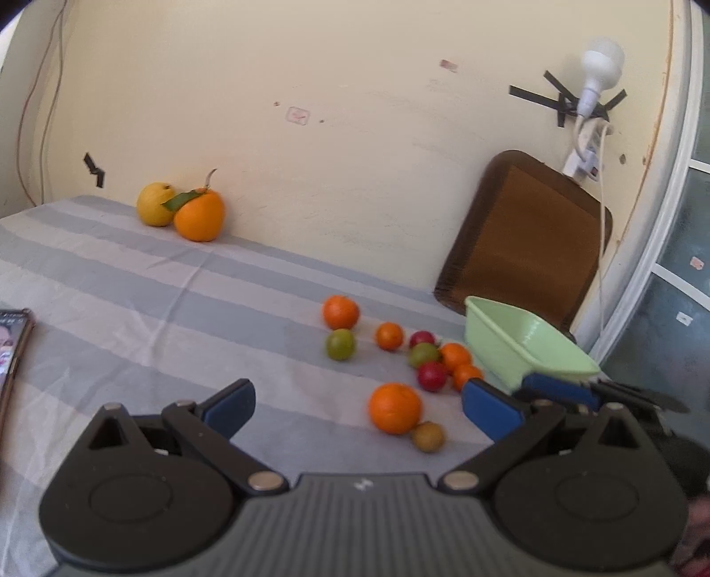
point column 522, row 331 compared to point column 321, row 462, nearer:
point column 321, row 462
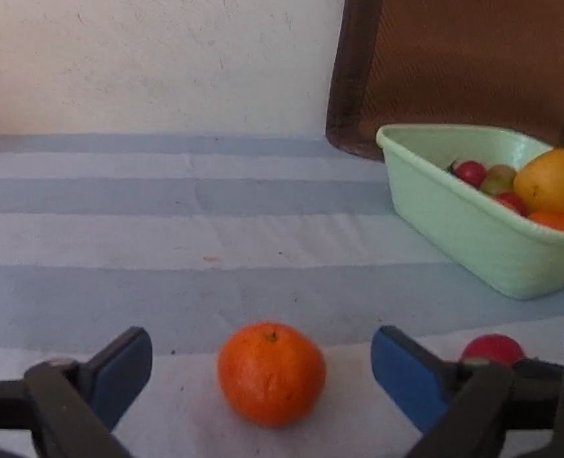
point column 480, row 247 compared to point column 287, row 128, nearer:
point column 480, row 247
